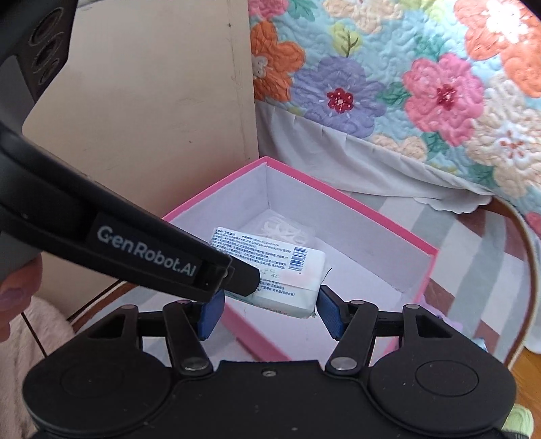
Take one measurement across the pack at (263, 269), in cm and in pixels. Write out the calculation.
True size: about 4.1 cm
Edge pixels: (255, 306), (271, 239)
Size in the image = sqrt((271 - 255)^2 + (306 - 239)^2) = 69 px
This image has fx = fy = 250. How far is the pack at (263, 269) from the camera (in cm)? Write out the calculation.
Distance = focal length * true size / size in the image = 250 * 4.1 / 69 = 14.9 cm
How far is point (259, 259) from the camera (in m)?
0.148
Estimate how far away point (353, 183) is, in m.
0.449
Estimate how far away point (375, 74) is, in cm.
32.0
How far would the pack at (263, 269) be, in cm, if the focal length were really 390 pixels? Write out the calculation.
Distance = focal length * true size / size in the image = 390 * 4.1 / 69 = 23.2 cm
